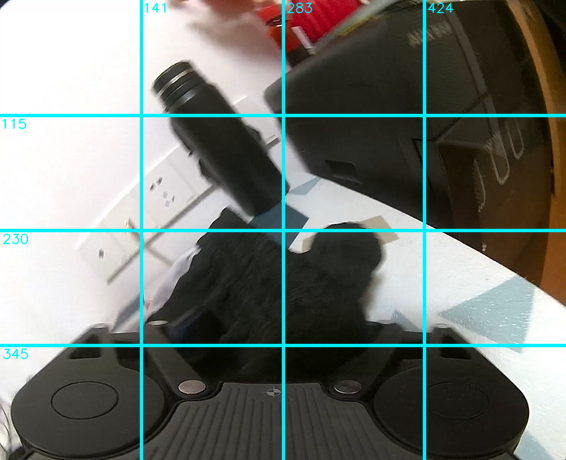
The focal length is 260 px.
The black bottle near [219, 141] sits 0.326 m from the camera.
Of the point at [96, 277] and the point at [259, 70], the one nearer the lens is the point at [259, 70].
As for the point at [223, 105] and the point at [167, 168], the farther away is the point at [167, 168].
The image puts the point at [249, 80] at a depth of 0.388 m.
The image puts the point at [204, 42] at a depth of 0.349 m.
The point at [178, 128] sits 0.318 m from the camera.
